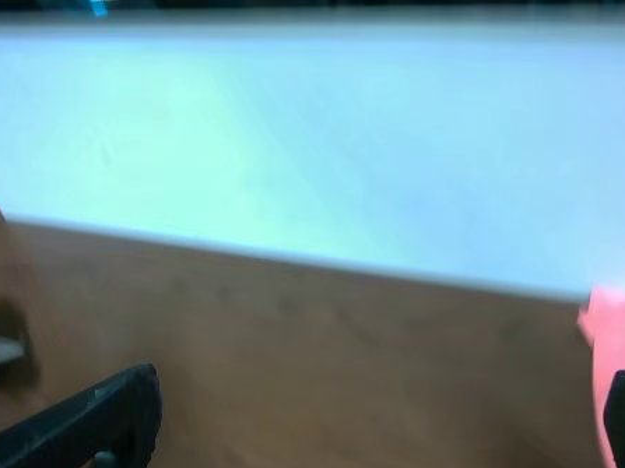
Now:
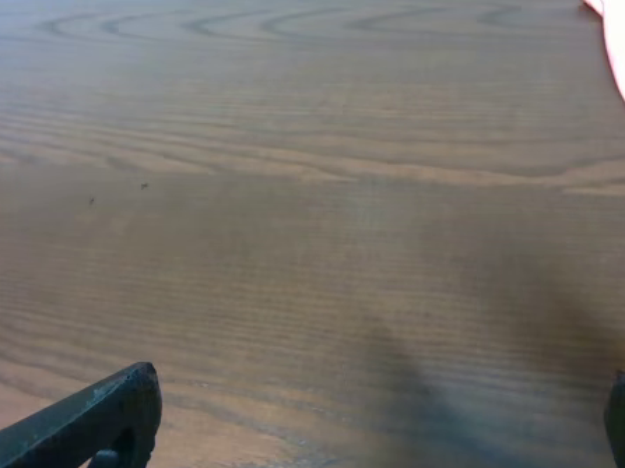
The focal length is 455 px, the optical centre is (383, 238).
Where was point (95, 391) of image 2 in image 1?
on the gripper
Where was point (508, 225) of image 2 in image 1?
out of view
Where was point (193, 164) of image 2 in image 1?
[285, 466]
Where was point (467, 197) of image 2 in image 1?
out of view
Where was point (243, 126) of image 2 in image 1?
[321, 430]
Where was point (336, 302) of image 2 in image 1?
out of view
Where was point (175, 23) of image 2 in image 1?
[272, 300]
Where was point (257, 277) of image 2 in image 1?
out of view
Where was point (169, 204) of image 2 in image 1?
out of view
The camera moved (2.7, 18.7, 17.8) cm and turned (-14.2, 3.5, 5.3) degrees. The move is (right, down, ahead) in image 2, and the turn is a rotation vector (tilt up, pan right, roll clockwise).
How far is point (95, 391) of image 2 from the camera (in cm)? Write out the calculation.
Same point in image 1: it moves with the camera, so can't triangulate
Depth ≈ 7.7 cm
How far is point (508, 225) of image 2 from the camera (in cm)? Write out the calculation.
Same point in image 1: out of view, so can't triangulate
Depth ≈ 28.3 cm
